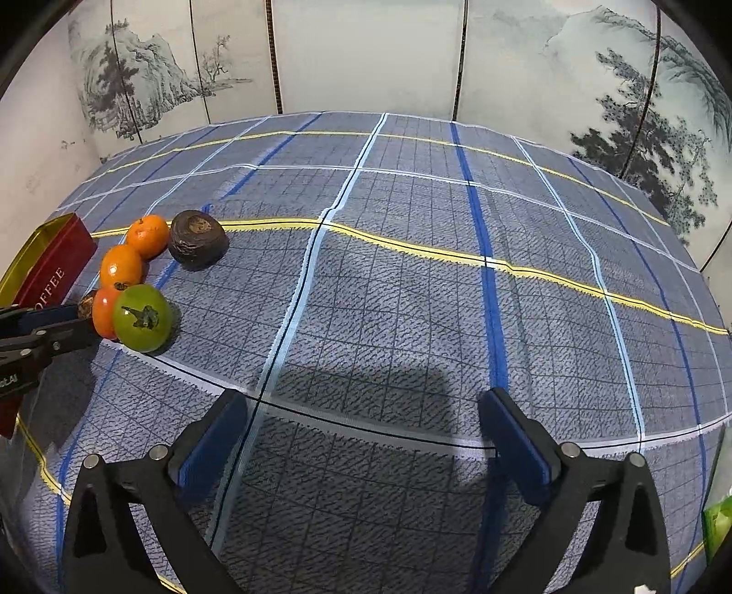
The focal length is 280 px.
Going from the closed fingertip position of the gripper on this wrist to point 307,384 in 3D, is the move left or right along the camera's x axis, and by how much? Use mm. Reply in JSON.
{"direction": "left", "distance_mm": 25}

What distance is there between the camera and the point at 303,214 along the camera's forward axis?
0.181 meters

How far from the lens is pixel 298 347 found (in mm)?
127

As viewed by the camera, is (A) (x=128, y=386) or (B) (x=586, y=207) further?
(B) (x=586, y=207)

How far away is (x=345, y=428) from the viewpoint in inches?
4.12

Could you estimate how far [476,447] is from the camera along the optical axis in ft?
0.316

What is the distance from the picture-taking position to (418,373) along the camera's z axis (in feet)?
0.387

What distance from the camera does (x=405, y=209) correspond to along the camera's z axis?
7.56 inches

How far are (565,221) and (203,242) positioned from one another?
11.32 inches

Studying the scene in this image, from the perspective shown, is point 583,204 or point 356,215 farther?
point 583,204

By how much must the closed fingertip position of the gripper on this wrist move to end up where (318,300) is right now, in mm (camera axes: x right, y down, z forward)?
(-24, -41, 13)

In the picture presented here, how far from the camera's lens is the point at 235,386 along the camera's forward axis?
4.52 inches

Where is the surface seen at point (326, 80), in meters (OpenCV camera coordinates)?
(-0.098, -0.615, 0.560)

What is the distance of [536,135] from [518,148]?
15.06 inches

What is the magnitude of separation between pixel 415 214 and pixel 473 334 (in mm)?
101

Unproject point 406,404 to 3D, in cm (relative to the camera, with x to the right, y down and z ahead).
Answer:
(1.8, 3.9, 11.0)

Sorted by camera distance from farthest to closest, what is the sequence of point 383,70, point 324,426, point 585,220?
point 383,70 → point 585,220 → point 324,426

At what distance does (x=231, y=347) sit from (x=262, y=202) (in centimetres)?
12.1

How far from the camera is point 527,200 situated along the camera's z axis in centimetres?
21.1

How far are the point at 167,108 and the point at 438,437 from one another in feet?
4.792

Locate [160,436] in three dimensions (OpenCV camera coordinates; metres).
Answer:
(-0.096, 0.060, 0.097)

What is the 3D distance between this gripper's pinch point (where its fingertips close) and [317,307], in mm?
46

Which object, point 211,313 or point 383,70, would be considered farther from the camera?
point 383,70

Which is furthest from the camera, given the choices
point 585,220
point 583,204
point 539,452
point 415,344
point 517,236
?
point 583,204

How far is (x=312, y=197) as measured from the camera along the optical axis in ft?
0.671

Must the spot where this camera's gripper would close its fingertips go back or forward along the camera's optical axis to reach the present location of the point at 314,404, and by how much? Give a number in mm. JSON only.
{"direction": "back", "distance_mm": 18}

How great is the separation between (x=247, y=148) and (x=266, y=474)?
0.350 meters
